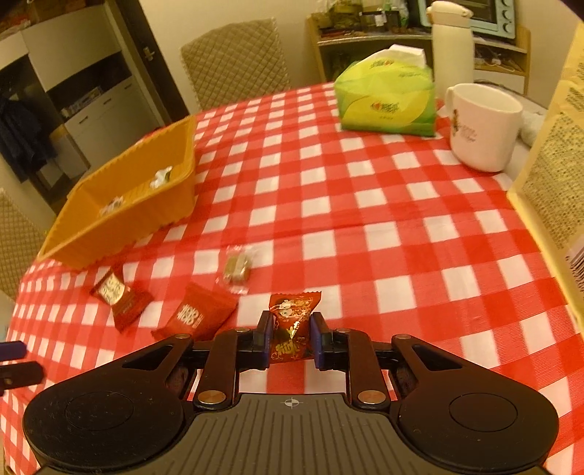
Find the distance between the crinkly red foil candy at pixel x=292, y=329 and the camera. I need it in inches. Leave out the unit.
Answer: 5.1
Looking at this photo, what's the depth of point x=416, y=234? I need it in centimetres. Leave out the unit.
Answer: 21.7
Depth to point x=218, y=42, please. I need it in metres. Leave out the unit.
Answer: 0.849
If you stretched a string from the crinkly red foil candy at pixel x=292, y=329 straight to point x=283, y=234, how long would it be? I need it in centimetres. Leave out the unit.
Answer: 13.5
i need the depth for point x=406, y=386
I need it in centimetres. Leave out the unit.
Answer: 6.7
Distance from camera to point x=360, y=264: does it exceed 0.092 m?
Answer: Yes
